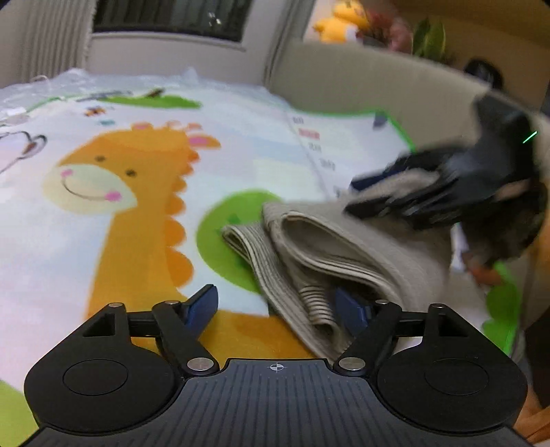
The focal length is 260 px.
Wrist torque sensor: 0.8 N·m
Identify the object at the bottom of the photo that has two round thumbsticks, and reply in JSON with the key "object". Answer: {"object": "game controller"}
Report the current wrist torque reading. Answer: 0.8 N·m
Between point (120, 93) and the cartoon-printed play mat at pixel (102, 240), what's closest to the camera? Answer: the cartoon-printed play mat at pixel (102, 240)
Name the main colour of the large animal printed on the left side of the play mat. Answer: Orange-yellow
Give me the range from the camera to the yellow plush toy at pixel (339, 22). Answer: 37.4 in
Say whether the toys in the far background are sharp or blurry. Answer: Blurry
